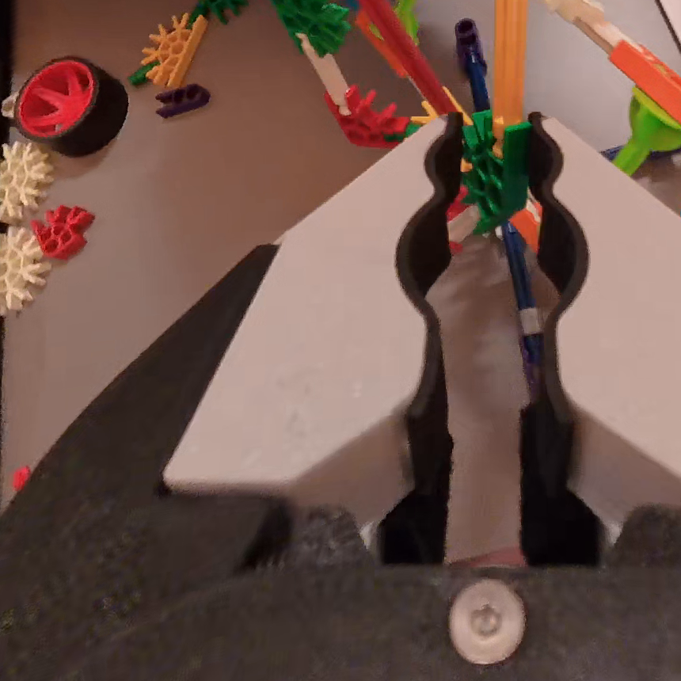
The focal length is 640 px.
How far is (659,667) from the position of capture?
50 mm

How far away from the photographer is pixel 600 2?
0.734 ft

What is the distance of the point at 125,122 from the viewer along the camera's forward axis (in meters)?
0.315

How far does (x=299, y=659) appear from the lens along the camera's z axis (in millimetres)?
56

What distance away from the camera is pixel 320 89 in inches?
10.80

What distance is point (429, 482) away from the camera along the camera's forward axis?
23.6 cm

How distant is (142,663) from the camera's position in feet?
0.194

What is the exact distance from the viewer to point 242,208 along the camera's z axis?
11.14 inches

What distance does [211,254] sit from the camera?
0.938 feet
